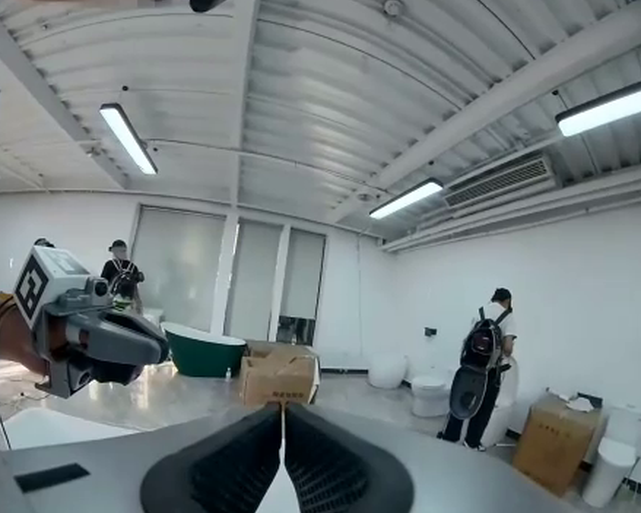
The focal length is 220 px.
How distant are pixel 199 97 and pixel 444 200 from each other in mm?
2924

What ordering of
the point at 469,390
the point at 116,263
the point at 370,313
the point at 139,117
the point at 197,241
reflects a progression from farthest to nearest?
the point at 370,313 → the point at 197,241 → the point at 116,263 → the point at 139,117 → the point at 469,390

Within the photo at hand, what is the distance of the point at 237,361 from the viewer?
272.7 centimetres

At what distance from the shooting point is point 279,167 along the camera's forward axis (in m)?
2.83

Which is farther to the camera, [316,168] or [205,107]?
[316,168]

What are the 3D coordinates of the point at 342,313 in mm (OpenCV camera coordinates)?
(429, 1060, 4085)

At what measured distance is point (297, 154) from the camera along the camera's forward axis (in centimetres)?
256.4

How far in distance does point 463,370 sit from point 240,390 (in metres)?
2.45

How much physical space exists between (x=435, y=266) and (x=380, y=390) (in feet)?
7.43

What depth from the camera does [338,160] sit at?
2.63 meters

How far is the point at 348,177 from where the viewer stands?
2654 millimetres

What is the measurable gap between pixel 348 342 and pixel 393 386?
3.781 ft

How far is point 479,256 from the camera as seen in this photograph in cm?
297.9

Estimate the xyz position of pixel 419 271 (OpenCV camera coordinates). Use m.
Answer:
(1.841, 0.233, 4.024)

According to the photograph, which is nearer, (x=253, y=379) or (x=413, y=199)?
(x=253, y=379)

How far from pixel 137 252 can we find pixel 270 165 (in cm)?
266.9

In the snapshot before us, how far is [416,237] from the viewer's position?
3610mm

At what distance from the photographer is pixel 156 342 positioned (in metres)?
0.18

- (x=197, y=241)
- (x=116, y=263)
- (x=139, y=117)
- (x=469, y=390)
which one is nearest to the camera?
(x=469, y=390)

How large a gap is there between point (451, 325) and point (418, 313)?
2.406 ft

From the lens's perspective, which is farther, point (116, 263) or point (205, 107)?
point (116, 263)

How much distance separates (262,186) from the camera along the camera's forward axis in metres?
3.32

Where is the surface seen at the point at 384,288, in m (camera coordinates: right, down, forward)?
(1.317, 0.630, 4.471)
